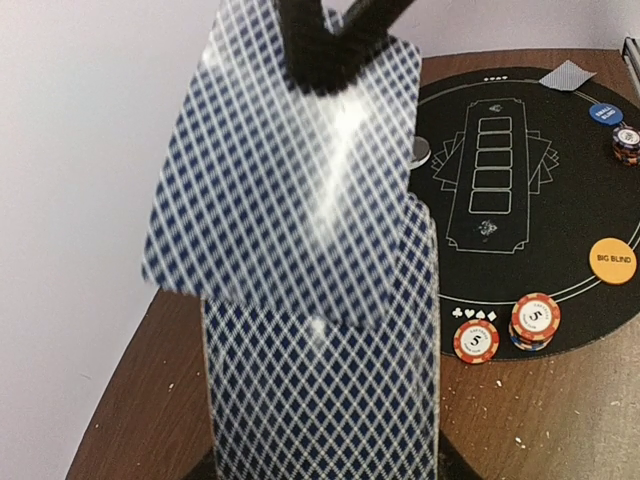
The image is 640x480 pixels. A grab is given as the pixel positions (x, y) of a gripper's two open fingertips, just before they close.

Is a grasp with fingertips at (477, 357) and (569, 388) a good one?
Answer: No

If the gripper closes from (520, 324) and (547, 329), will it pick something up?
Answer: No

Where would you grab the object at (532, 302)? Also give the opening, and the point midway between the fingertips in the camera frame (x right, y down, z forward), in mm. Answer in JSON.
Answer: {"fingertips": [[500, 321], [568, 331]], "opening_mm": 61, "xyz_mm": [169, 63, 238]}

